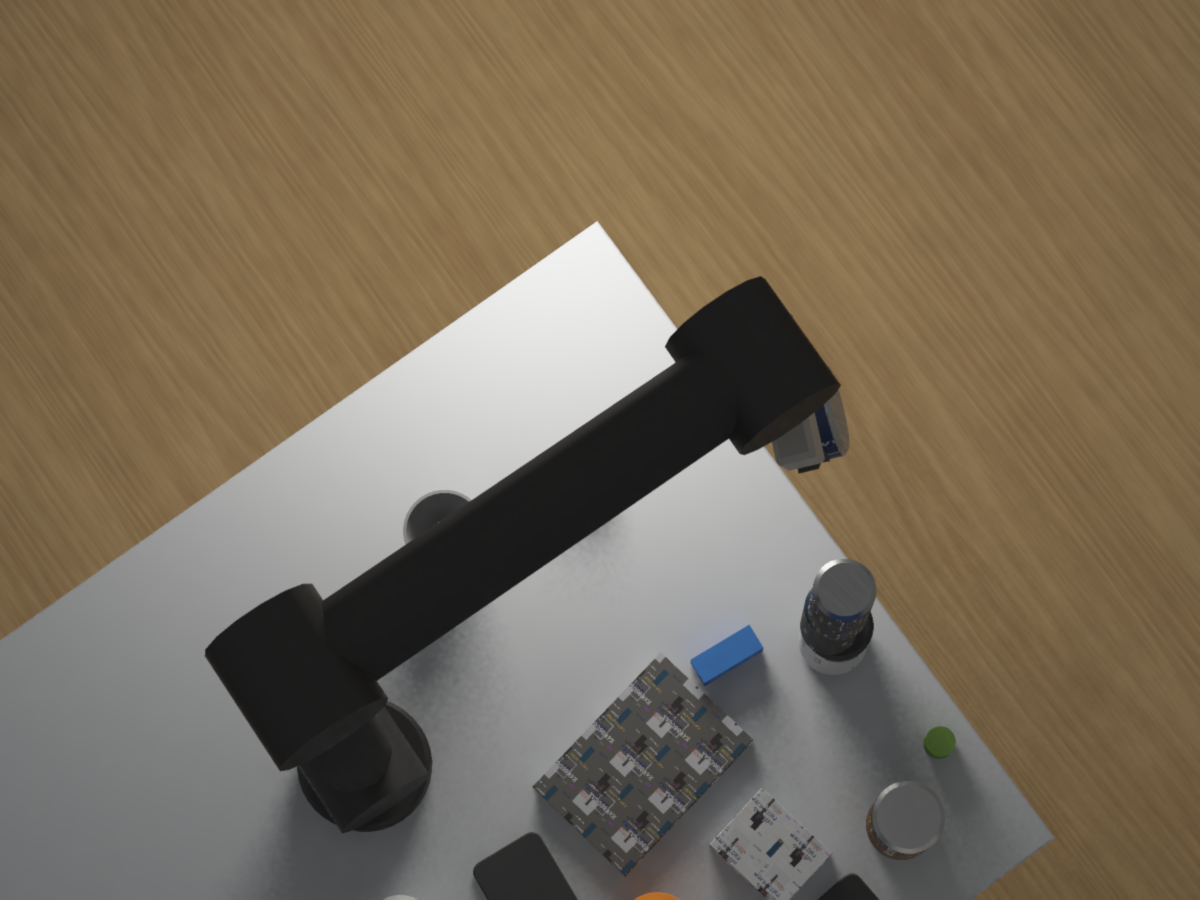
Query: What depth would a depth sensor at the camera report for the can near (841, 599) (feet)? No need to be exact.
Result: 8 feet
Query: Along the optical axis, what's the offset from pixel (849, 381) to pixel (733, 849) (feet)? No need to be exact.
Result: -3 feet
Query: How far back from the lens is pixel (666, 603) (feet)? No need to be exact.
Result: 9 feet
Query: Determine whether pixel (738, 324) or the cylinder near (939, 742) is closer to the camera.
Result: Pixel (738, 324)
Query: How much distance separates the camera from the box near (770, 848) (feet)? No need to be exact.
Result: 9 feet
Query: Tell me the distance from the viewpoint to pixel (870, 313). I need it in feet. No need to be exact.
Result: 12 feet
